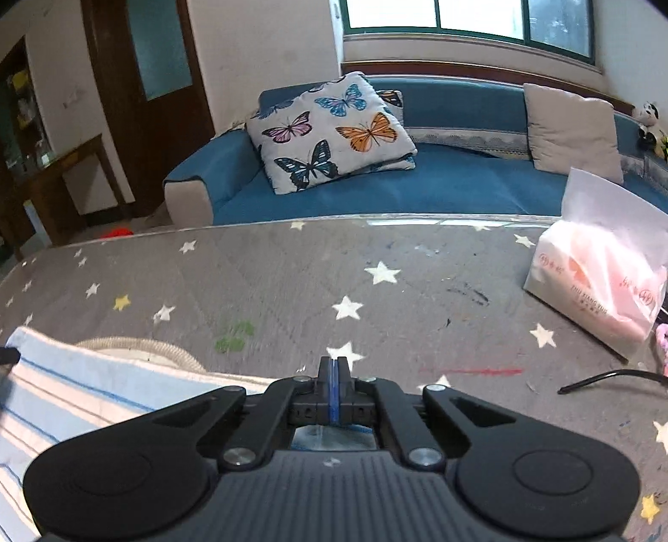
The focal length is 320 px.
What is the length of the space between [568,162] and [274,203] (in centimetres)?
142.3

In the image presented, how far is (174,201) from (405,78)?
122.1 cm

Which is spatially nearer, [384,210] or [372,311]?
[372,311]

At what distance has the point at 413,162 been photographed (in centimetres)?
126.9

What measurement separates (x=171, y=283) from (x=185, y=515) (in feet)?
1.002

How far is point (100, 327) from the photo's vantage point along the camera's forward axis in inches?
10.36

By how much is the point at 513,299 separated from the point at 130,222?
8.471 ft

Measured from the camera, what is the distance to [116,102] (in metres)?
1.631

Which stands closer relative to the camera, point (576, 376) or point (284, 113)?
point (576, 376)

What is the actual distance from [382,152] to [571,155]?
1.002 m

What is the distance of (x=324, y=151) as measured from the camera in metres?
1.197

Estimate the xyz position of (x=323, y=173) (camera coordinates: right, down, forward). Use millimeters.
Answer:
(-40, -386, 1207)

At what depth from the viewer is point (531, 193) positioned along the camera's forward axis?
1067mm

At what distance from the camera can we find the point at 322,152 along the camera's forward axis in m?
1.197

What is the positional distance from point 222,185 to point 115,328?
97.6cm

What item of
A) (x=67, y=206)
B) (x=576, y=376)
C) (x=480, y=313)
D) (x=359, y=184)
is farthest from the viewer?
(x=67, y=206)

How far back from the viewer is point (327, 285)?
0.896 feet

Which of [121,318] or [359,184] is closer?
[121,318]

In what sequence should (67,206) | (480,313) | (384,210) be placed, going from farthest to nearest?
(67,206) > (384,210) > (480,313)

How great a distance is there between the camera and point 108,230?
6.833 feet

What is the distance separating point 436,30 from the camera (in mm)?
1686

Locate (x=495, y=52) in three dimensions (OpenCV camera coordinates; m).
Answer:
(1.109, -1.534, 1.575)

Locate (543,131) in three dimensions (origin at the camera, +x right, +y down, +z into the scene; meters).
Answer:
(1.044, -0.718, 1.209)
